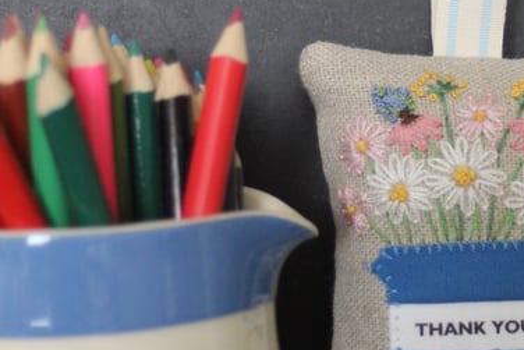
Prompt: I'm about to grab the red pencil at (216, 123). How wide is it?
Response: ~0.4 inches

Prompt: Hey, how wide's the pink pencil at (94, 103)?
Response: ~0.3 inches

